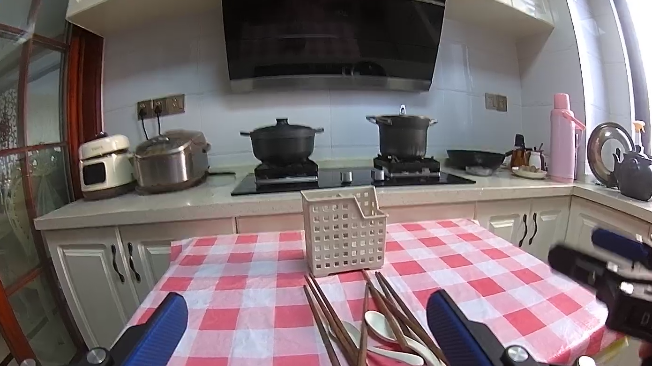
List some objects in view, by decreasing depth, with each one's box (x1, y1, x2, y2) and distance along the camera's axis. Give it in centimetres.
1. black frying pan: [447, 149, 505, 170]; 119.1 cm
2. black gas stove: [231, 156, 474, 196]; 102.4 cm
3. black cooking pot: [366, 105, 437, 159]; 98.1 cm
4. black cooking pot: [240, 118, 323, 165]; 94.0 cm
5. white rice cooker: [79, 132, 135, 200]; 89.6 cm
6. beige plastic basket: [301, 186, 388, 277]; 51.2 cm
7. brown wooden chopstick: [362, 271, 415, 353]; 41.5 cm
8. brown wooden chopstick: [375, 271, 449, 366]; 37.1 cm

